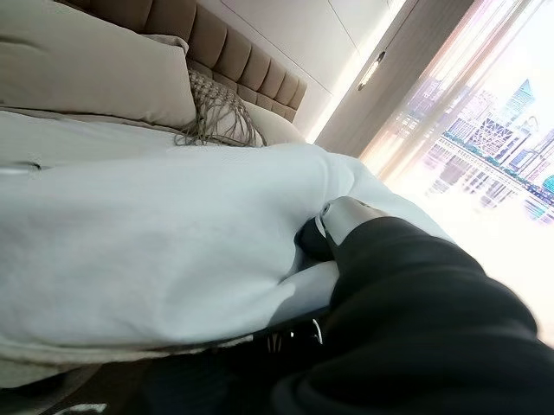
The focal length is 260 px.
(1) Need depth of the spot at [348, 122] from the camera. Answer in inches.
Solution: 95.1 inches
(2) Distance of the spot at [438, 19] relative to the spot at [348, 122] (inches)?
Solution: 36.6 inches
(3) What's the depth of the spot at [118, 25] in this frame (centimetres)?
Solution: 88.7 centimetres
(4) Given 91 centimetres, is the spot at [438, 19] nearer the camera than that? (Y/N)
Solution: N
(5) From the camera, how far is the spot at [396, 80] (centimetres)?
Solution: 223.5 centimetres
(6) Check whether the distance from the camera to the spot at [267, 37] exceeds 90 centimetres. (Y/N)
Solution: Y
